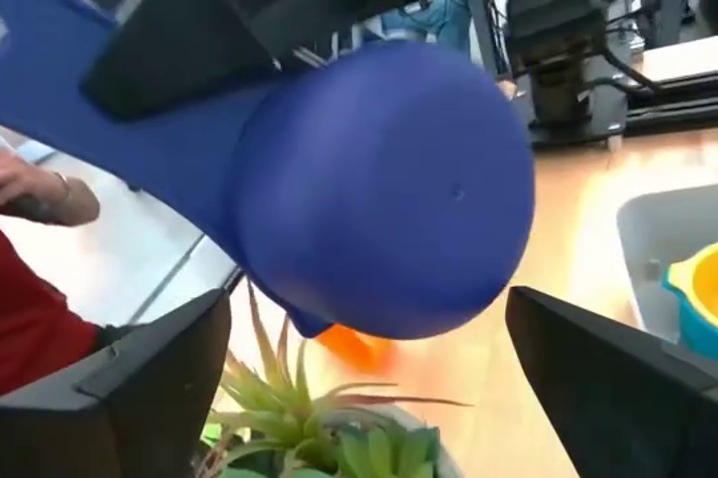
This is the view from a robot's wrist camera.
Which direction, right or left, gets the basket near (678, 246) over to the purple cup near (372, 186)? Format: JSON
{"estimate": "left"}
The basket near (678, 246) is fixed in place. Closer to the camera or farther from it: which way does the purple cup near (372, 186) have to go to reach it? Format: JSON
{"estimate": "farther"}
